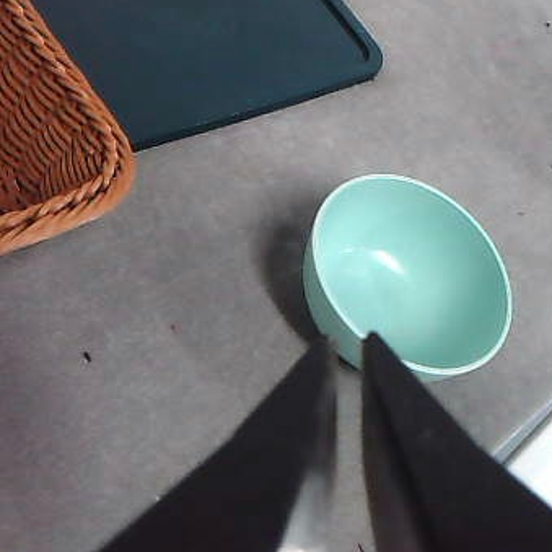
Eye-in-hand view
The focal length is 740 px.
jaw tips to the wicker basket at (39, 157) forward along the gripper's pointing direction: 24.0 centimetres
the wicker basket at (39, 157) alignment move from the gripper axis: 15.4 centimetres left; 4.7 centimetres down
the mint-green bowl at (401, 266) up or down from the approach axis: down
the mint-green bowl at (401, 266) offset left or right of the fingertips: 3.0 centimetres right
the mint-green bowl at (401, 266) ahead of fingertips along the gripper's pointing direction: 29.7 centimetres
